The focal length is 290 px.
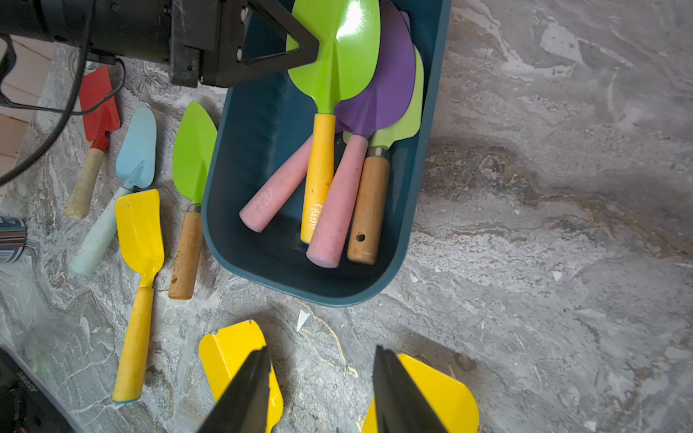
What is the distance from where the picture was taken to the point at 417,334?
0.796 feet

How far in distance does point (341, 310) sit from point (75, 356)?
0.353 meters

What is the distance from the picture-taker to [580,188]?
22.0cm

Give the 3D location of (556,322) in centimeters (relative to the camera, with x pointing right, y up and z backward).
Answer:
(14.3, -6.7, -21.8)

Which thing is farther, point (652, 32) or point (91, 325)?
point (91, 325)

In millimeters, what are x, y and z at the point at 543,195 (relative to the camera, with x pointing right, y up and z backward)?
(143, 15, -226)

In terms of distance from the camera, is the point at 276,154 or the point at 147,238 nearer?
the point at 276,154

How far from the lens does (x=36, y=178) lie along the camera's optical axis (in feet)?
1.350

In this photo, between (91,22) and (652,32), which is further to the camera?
(652,32)

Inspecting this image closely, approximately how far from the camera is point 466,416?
20.7 cm

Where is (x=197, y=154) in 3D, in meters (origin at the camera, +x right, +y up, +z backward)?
(-0.167, 0.065, -0.313)

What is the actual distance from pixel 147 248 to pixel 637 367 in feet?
1.383

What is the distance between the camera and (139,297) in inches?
12.08

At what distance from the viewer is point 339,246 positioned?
21.9cm

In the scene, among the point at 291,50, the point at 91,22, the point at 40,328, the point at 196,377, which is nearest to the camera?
the point at 91,22

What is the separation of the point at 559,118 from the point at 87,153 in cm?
50.5

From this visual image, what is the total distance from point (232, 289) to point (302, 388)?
0.358ft

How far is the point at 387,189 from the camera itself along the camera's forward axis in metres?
0.243

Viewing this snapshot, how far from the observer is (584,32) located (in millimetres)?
228

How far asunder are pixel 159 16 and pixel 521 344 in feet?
0.972

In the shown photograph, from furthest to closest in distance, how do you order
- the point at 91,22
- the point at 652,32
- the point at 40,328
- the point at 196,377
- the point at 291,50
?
the point at 40,328, the point at 196,377, the point at 652,32, the point at 291,50, the point at 91,22

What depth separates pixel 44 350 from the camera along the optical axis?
0.366 m
